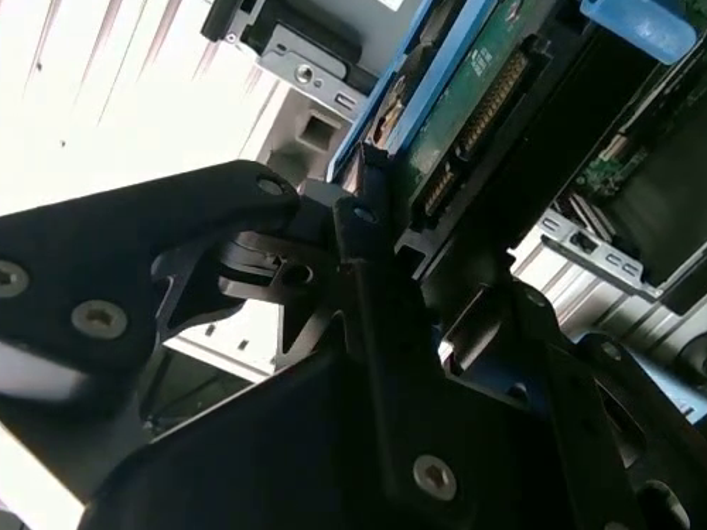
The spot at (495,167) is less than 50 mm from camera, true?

No

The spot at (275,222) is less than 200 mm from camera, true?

Yes

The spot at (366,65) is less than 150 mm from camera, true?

No

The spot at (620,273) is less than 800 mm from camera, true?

Yes

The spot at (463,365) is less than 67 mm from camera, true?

No

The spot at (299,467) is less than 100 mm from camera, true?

Yes

